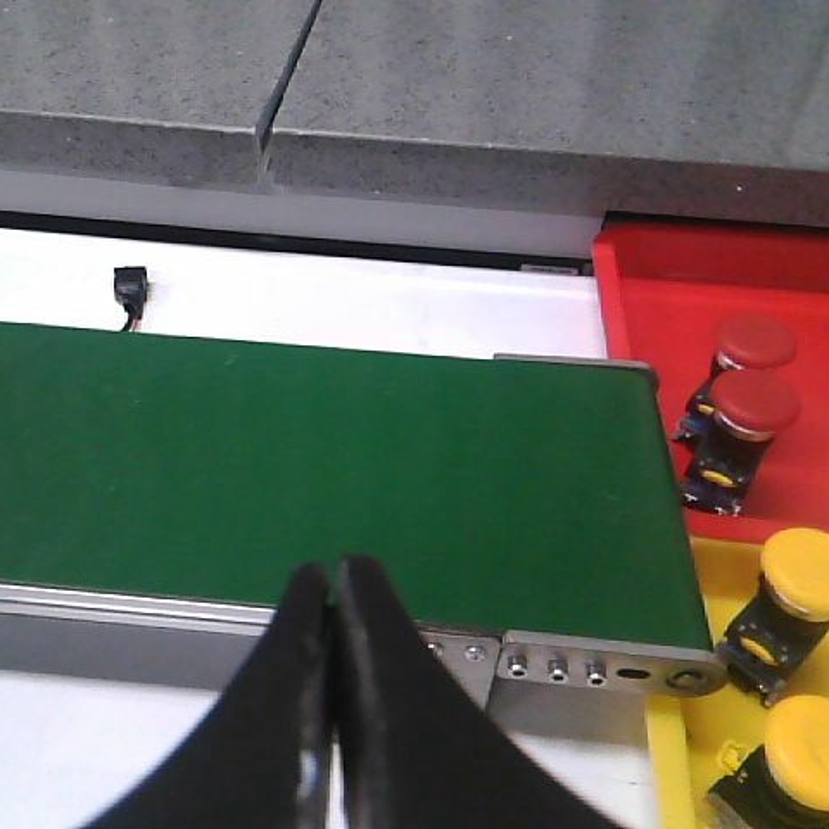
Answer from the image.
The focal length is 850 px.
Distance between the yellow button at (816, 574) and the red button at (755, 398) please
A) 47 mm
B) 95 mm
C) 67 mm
B)
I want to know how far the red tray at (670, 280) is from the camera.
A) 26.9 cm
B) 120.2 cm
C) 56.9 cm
C)
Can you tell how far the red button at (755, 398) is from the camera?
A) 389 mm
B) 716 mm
A)
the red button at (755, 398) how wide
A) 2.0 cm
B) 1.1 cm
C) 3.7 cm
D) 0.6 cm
C)
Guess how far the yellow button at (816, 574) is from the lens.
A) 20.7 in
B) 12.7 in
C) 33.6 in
B)
